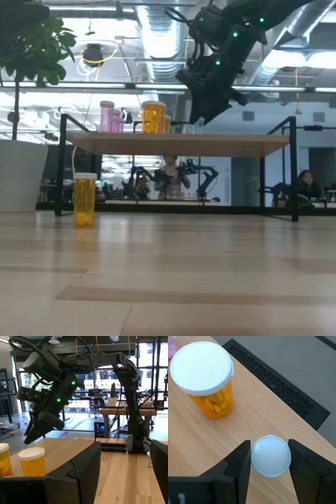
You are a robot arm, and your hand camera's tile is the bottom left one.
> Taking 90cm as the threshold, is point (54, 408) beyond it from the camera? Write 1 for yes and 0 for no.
0
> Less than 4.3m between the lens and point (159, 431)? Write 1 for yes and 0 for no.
1
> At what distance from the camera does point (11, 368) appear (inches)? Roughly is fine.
About 175in.
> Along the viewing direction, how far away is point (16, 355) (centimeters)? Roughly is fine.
Depth: 455cm.
